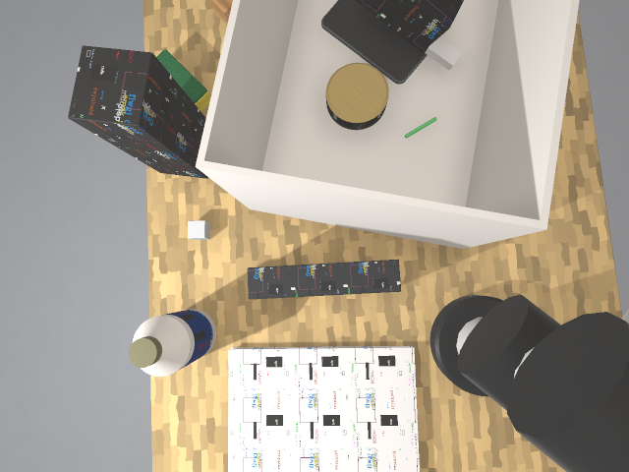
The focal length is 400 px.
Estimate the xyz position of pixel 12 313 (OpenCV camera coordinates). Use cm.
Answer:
(-110.6, 28.2, 146.6)

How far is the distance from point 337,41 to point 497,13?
0.753 feet

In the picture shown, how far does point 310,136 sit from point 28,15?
5.526 ft

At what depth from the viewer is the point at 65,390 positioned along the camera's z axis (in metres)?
1.43

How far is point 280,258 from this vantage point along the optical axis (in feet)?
1.83

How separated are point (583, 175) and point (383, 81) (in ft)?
0.99

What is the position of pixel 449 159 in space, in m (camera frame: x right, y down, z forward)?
(0.188, -0.106, 0.556)

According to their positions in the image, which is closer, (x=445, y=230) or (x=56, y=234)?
(x=445, y=230)

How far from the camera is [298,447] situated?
1.699 feet

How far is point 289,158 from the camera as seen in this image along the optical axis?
569mm

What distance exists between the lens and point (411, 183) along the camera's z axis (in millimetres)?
556

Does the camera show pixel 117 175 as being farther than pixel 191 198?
Yes

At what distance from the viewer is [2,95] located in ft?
5.11

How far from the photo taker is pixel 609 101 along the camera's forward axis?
4.663 ft

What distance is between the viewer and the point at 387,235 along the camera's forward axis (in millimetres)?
553

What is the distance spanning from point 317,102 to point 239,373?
1.280 ft

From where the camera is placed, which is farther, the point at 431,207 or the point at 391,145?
the point at 391,145
